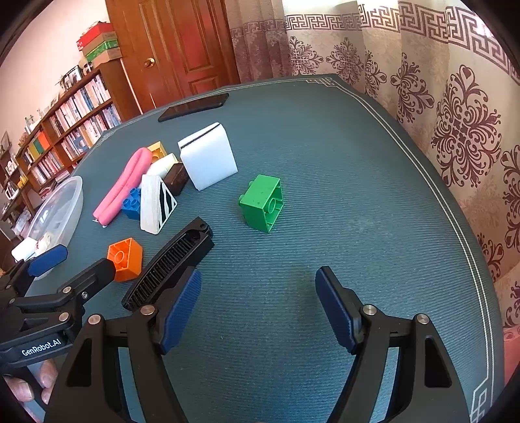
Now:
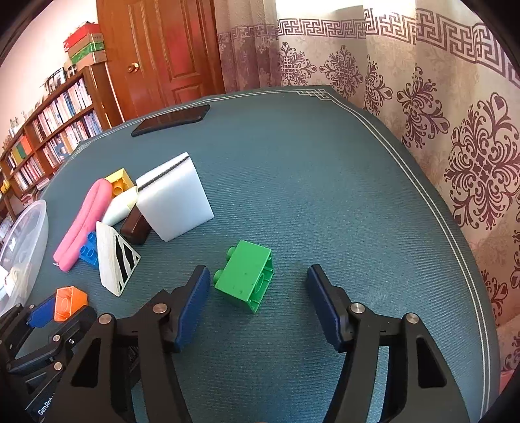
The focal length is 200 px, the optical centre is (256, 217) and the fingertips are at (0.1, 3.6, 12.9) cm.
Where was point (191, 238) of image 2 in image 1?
[220, 186]
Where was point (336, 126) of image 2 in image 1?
[338, 107]
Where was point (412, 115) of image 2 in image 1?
[402, 94]
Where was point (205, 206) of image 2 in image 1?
[232, 162]
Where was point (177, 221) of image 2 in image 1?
[210, 173]
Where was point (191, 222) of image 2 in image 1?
[220, 174]
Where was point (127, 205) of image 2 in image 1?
[165, 167]
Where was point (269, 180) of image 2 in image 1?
[281, 145]
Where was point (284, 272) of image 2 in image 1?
[292, 205]
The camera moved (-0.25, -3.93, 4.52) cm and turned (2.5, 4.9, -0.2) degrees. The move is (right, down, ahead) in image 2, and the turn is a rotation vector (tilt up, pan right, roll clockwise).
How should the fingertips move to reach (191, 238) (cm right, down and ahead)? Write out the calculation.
Match in image 1: (220, 186)
Lens distortion: small
Without the rotation = (220, 186) rotated by (-2.5, -4.9, 0.2) degrees = (202, 194)
Parallax in y = 194 - 238 = -44 px
Pixels from centre = 194 - 217 = -23 px
Depth = (focal length · move down - pixels from centre · move ahead) / parallax = (200 · (-3.93) - (-23) · 4.52) / (-44) = (-786 - (-103.96)) / (-44) = -682.04 / (-44) = 15.5 cm
Right of the camera ≈ -5.2 cm
Down from the camera ≈ 1.7 cm
Offset = (right, down, depth) - fingertips = (-5.2, 1.7, 15.5) - (0.1, 3.6, 12.9) = (-5.3, -1.9, 2.6) cm
Would closing now pinch that exact spot? no
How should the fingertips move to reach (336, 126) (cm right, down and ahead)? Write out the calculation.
Match in image 1: (338, 107)
Lens distortion: too large to triangulate
Depth by eye ≈ 25.5 cm
Right of the camera ≈ 11.7 cm
Down from the camera ≈ -13.4 cm
Offset = (right, down, depth) - fingertips = (11.7, -13.4, 25.5) - (0.1, 3.6, 12.9) = (11.6, -17.0, 12.6) cm
Would closing now pinch that exact spot? no
